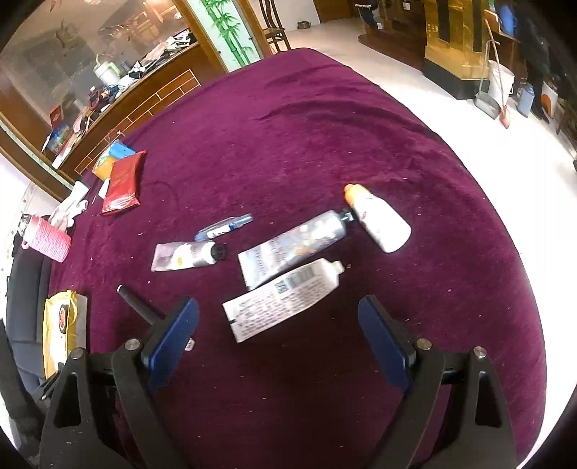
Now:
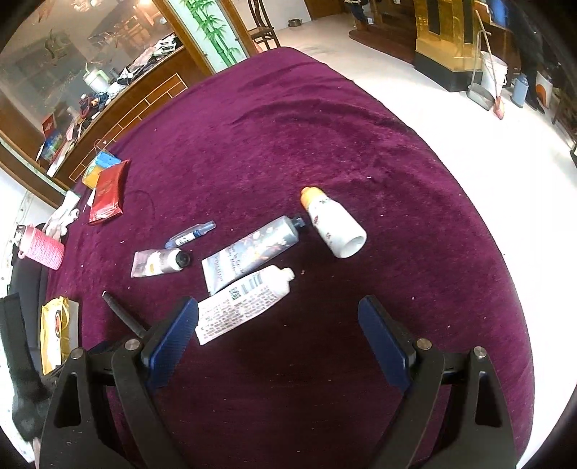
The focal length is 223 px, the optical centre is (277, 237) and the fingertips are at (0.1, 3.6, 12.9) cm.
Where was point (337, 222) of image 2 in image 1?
[385, 218]
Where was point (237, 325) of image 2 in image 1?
[283, 320]
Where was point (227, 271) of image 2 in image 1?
[271, 264]
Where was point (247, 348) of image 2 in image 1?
[290, 343]
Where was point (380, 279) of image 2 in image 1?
[420, 272]
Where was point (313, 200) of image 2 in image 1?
[357, 197]
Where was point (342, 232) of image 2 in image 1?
[391, 228]
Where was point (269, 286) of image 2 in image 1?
[321, 278]
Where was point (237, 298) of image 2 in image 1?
[284, 292]
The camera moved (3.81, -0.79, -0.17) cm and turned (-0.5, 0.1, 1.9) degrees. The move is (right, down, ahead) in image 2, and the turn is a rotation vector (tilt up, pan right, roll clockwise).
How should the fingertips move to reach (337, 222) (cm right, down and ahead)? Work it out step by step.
Match in image 1: (385, 218)
Lens distortion: too large to triangulate
Depth by eye ≈ 15.6 cm
Right of the camera ≈ 4.4 cm
Down from the camera ≈ -1.1 cm
From the fingertips = (right, down, depth) - fingertips = (4.4, -1.1, 15.6) - (0.1, 3.6, 12.9) = (4.3, -4.7, 2.7) cm
If I closed now, would that point be between the fingertips? no
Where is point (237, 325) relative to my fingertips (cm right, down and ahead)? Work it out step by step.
Match in image 1: (283, 320)
Lens distortion: small
Corrected for the turn = (283, 320) rotated by (0.5, -0.1, -1.9) degrees = (285, 318)
Parallax in x = 285 - 237 = 48 px
Pixels from centre = 285 - 277 = 8 px
Depth = (focal length * move right - pixels from centre * move ahead) / parallax = (223 * 3.81 - 8 * (-0.17)) / 48 = (849.63 - (-1.36)) / 48 = 850.99 / 48 = 17.7 cm
Right of the camera ≈ -3.3 cm
Down from the camera ≈ 7.5 cm
From the fingertips = (right, down, depth) - fingertips = (-3.3, 7.5, 17.7) - (0.1, 3.6, 12.9) = (-3.4, 3.9, 4.8) cm
If I closed now, would that point be between the fingertips? no
